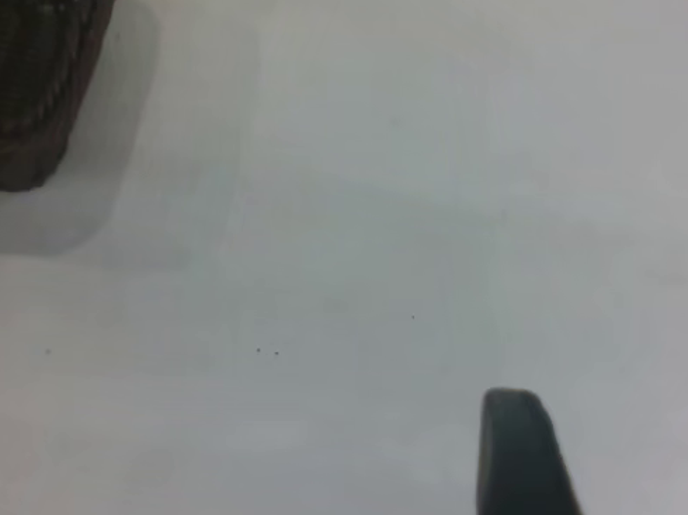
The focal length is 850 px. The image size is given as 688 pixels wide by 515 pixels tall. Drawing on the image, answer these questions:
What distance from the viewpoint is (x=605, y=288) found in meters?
0.50

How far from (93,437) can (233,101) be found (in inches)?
8.84

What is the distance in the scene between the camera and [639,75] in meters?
0.58

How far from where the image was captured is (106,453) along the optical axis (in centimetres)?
42.5

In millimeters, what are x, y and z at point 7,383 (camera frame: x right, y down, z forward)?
(-170, 64, 436)

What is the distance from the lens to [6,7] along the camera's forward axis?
52.5 centimetres

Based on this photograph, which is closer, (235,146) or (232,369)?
(232,369)

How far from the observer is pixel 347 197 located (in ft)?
1.68

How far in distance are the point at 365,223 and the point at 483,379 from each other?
0.372ft

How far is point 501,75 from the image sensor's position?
571mm

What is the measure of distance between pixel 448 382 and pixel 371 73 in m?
0.22

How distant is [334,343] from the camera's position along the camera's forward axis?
465 millimetres

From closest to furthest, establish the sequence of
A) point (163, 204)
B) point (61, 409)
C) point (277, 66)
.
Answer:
point (61, 409)
point (163, 204)
point (277, 66)

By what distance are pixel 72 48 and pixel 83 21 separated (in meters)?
0.02

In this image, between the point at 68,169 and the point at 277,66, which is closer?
the point at 68,169

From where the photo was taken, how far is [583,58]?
23.04 inches

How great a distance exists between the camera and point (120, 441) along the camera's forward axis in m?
0.43

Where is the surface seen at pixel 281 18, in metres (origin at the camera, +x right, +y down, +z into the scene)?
(-0.042, -0.162, 0.575)

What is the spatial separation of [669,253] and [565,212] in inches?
2.55

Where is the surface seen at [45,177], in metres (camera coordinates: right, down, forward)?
(-0.170, -0.046, 0.486)

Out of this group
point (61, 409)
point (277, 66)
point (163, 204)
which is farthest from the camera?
point (277, 66)

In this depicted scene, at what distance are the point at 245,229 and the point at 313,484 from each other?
0.496ft

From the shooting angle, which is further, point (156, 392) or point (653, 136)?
point (653, 136)
